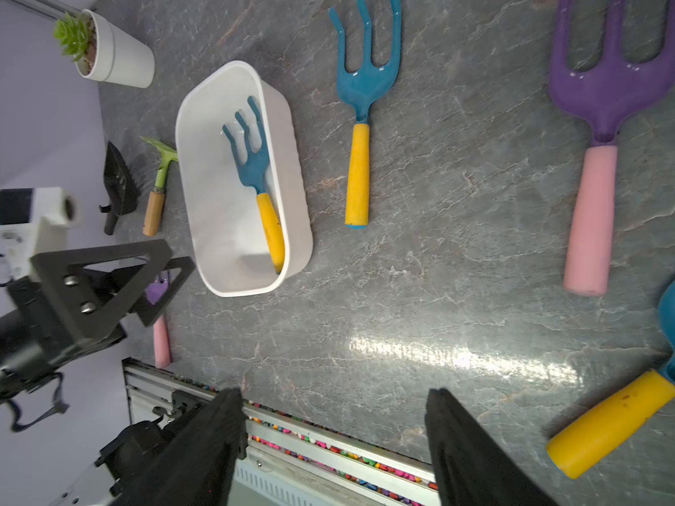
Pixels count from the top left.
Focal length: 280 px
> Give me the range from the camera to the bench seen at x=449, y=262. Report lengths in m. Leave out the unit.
0.279
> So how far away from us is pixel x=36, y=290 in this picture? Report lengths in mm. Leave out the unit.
200
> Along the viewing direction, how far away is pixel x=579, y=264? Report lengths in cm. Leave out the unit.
21.6
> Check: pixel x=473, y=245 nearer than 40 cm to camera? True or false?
true
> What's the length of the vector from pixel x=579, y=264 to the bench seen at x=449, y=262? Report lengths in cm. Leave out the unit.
9.5
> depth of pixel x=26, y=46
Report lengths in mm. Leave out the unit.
521
